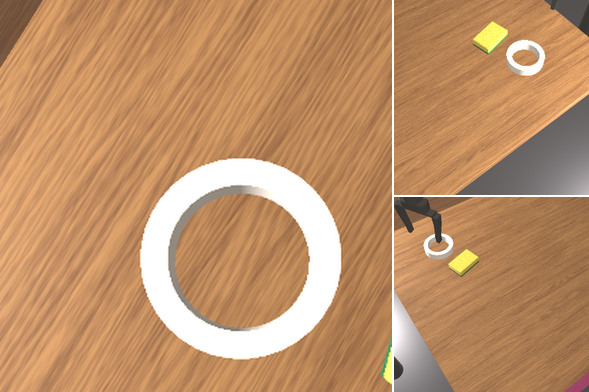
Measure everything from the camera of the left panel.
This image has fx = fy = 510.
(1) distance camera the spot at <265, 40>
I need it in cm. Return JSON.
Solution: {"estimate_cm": 30.6}
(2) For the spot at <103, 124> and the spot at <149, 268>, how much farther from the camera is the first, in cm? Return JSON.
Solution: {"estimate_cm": 4.3}
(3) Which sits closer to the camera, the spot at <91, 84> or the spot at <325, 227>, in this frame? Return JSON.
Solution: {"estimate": "spot at <325, 227>"}
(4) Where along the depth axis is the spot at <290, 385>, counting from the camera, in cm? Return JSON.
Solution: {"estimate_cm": 26.8}
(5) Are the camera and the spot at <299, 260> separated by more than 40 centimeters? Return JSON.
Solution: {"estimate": false}
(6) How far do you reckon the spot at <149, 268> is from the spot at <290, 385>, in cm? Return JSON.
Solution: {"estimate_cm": 10.1}
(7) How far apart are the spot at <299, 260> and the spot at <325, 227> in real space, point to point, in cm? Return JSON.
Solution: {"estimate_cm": 3.1}
